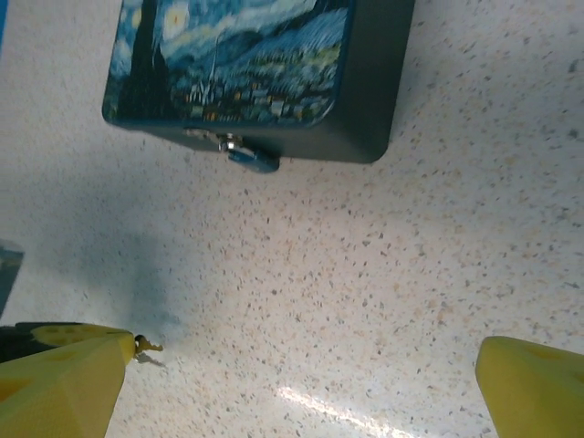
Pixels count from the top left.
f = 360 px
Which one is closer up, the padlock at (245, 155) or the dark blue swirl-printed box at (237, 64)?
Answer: the dark blue swirl-printed box
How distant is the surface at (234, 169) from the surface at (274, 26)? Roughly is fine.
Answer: 121 millimetres
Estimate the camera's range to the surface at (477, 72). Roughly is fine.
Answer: 185 millimetres
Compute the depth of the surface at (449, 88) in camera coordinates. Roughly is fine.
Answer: 192 millimetres
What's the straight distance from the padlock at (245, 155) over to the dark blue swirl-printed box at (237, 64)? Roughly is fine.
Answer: 63 millimetres
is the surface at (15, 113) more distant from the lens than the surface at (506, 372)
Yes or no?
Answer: yes
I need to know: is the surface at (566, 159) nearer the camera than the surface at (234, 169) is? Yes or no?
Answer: yes
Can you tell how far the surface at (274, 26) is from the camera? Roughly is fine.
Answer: 163 millimetres
